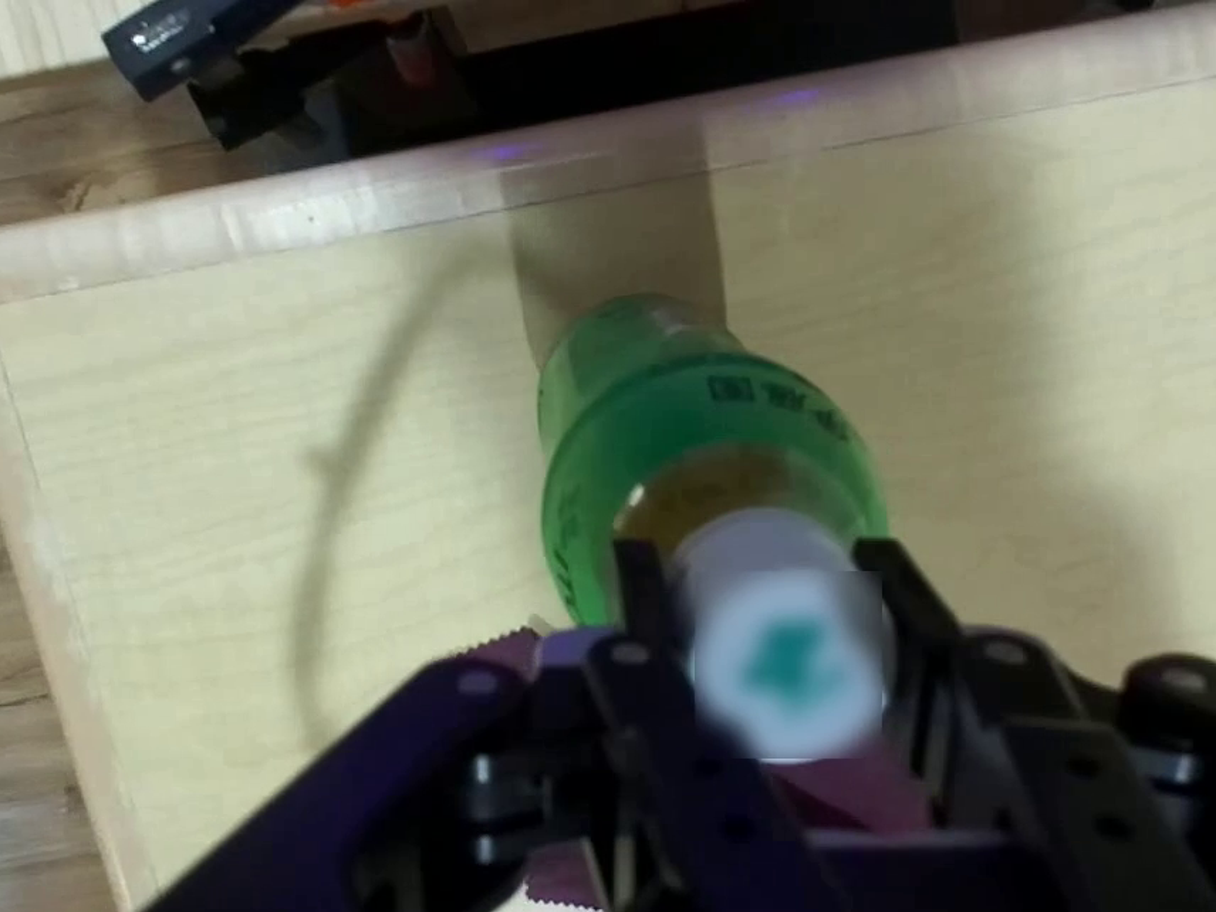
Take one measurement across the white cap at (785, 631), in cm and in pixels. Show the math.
Physical size ≈ 3.7 cm
Opposite edges: (760, 507), (812, 759)
Apparent size = √((812 − 760)² + (759 − 507)²) = 257 px
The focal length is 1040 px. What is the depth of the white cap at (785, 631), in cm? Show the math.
Distance = focal length × physical size ÷ apparent size = 1040 × 3.7 ÷ 257 = 15.0 cm
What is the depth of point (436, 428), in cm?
36.2
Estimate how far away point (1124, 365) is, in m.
0.354
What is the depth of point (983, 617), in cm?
37.3
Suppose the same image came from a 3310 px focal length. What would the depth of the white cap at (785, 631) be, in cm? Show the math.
Distance = focal length × physical size ÷ apparent size = 3310 × 3.7 ÷ 257 = 47.7 cm
